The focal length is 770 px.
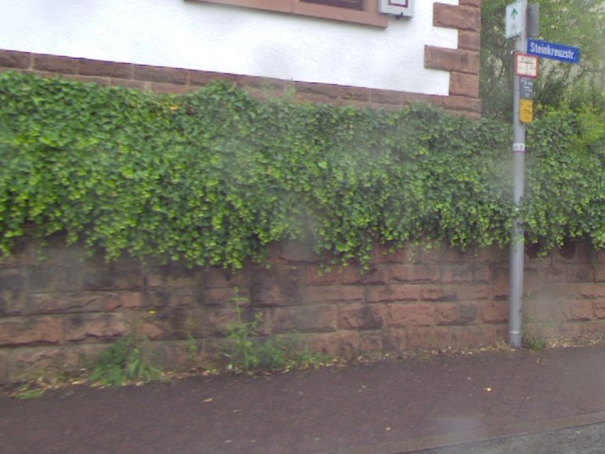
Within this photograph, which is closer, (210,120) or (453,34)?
(210,120)

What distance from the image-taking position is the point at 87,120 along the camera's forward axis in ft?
18.8

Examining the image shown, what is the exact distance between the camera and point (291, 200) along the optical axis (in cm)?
619

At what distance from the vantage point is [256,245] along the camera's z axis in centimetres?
621

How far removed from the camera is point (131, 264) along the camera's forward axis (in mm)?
5829

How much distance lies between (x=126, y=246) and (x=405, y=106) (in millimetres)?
2738

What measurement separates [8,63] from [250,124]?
180cm

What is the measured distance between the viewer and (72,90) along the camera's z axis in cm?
580

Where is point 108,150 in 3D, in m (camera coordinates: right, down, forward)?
(-1.38, -0.54, 5.69)

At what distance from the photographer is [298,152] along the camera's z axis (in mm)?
6247

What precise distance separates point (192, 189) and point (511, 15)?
11.0 feet

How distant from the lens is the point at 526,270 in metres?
7.18

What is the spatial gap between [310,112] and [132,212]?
5.58 feet

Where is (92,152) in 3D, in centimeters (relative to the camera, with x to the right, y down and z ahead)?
(-149, -52, 567)

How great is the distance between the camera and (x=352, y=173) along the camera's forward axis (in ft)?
21.1

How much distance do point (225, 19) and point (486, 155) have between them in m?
3.15

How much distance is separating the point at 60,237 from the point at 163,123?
1.08m

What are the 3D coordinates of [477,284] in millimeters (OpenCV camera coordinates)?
(1612, 508, 6972)

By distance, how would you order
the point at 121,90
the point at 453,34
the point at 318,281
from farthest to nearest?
the point at 453,34, the point at 318,281, the point at 121,90

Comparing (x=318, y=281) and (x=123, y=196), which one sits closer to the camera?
(x=123, y=196)

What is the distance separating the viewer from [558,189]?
7222 mm

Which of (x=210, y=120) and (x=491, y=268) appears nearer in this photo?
(x=210, y=120)

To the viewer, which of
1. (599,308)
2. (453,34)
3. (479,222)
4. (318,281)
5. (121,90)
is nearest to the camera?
(121,90)
